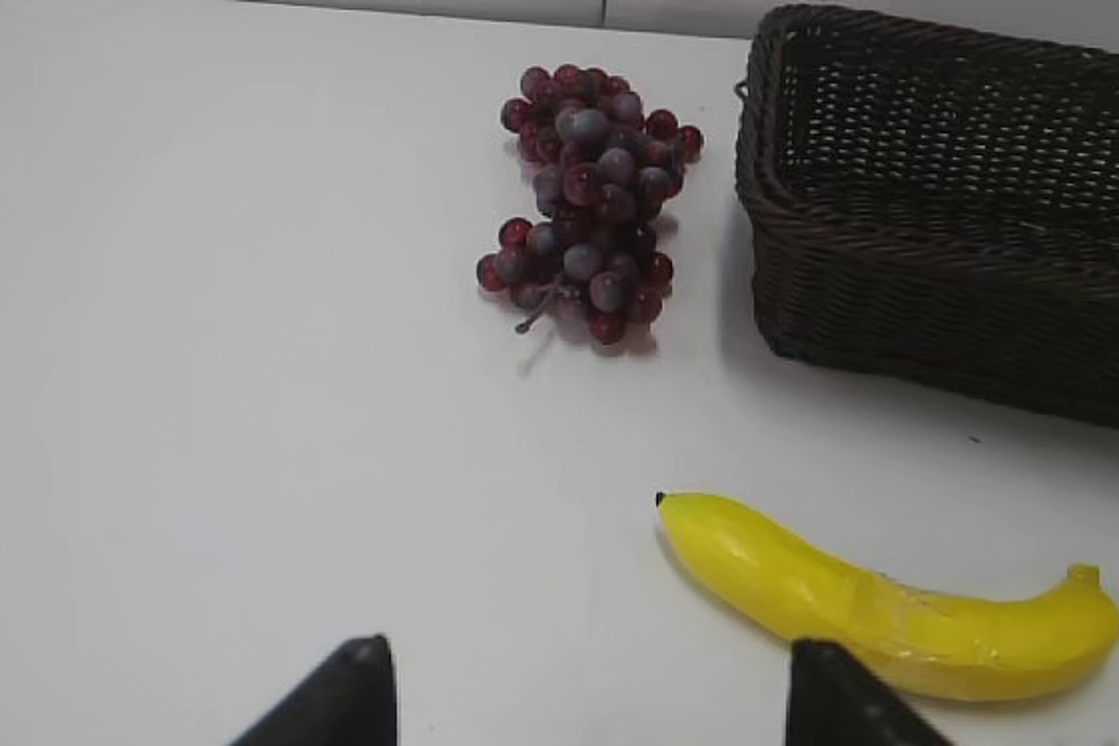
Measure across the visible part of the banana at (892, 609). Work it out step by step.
True span ≈ 15.8 cm
Edges: (679, 569), (1111, 650)
Apparent span = √((1111 - 679)² + (650 - 569)²) = 440 px
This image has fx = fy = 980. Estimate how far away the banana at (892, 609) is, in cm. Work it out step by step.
Distance from the camera = focal length · true span / apparent span = 980 · 15.8 / 440 = 35.2 cm
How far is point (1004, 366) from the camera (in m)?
0.45
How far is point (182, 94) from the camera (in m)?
0.55
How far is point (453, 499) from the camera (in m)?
0.40
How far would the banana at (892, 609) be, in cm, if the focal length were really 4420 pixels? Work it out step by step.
Distance from the camera = focal length · true span / apparent span = 4420 · 15.8 / 440 = 158.7 cm
